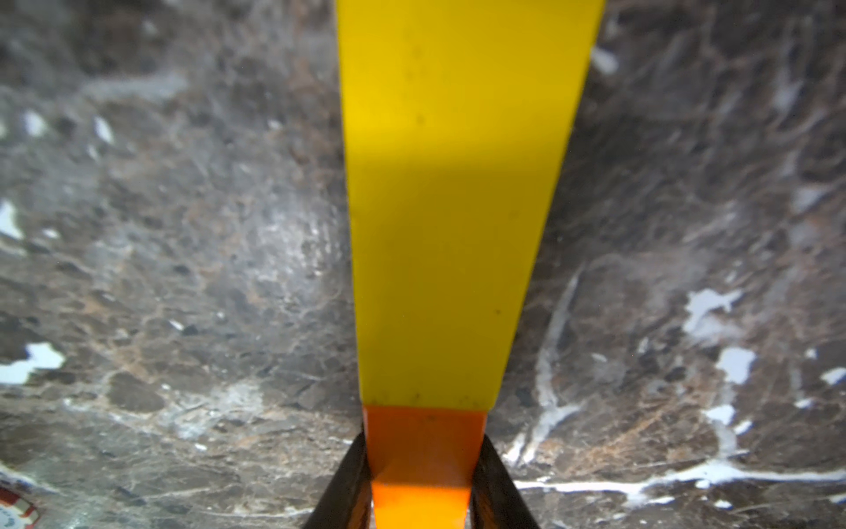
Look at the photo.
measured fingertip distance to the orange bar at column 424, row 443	0.025 metres
